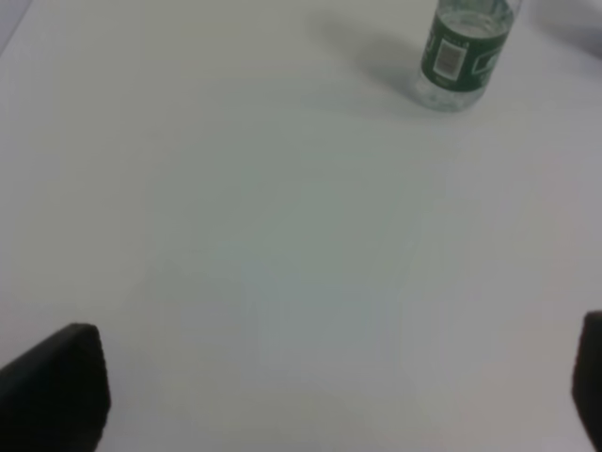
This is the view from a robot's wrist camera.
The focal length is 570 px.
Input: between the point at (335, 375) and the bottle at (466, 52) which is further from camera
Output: bottle at (466, 52)
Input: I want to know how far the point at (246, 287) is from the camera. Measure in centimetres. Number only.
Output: 37.0
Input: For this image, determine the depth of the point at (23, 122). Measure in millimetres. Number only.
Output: 442
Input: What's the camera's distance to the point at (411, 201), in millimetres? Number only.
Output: 423
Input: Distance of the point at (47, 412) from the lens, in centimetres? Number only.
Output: 9.7
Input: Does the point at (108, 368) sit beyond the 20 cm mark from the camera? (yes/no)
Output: yes
